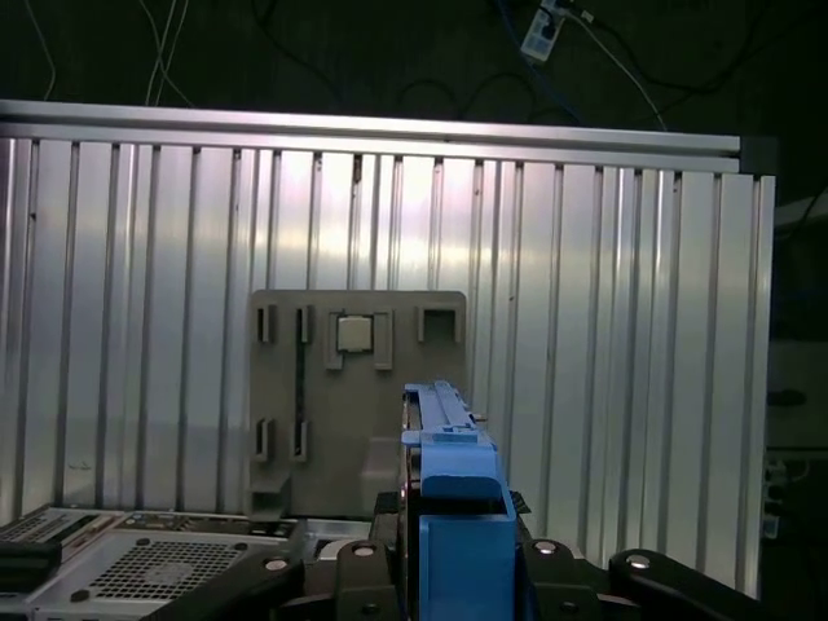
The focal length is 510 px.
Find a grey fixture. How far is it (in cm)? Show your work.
Position in the image: (356, 403)
Endpoints: (357, 291), (357, 518)
Span in the image = 518 - 291 = 227 px
Physical span ≈ 21.9 cm
Distance = focal length * physical span / span in the image = 510 * 21.9 / 227 = 49.2 cm
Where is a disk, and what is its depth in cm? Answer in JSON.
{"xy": [453, 506], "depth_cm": 12.4}
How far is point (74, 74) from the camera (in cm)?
135.1
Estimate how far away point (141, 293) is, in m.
0.500
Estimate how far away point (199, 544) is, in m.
0.427
